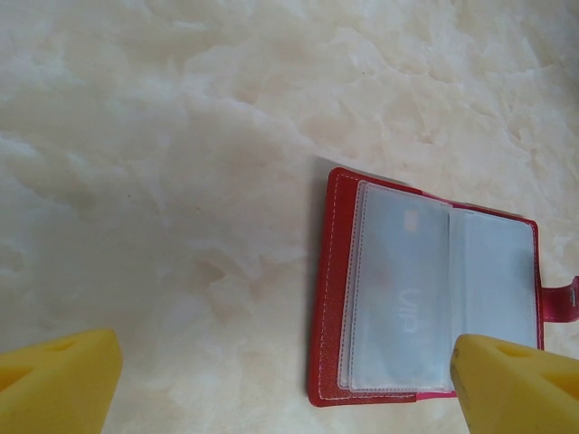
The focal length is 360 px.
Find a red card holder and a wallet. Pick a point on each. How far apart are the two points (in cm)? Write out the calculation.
Red card holder: at (555, 303), depth: about 21.0 cm
Wallet: at (421, 268), depth: about 17.5 cm
Offset across the image: about 9.8 cm
Depth offset = 21.0 - 17.5 = 3.5 cm
Distance = sqrt(offset across the image^2 + depth offset^2) = sqrt(9.8^2 + 3.5^2) = 10.4 cm
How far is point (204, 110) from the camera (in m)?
0.152
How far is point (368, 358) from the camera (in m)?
0.157
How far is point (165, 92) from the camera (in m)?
0.147
